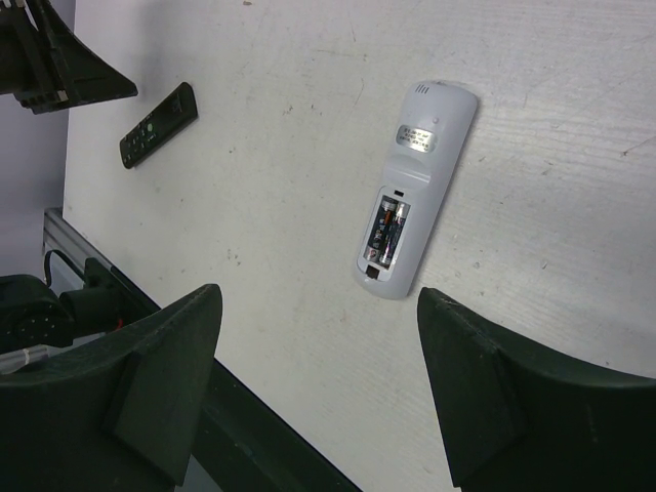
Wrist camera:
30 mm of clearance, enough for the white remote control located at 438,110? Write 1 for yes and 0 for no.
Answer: 0
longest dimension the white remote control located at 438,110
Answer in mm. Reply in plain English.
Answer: Lengthwise, the white remote control located at 438,110 comes in at around 138 mm.
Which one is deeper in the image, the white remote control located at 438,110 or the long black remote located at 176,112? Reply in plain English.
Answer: Of the long black remote located at 176,112 and the white remote control located at 438,110, the more distant from the viewpoint is the long black remote.
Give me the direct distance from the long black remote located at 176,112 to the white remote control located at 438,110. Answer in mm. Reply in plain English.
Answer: The direct distance between the long black remote located at 176,112 and the white remote control located at 438,110 works out to 290 mm.
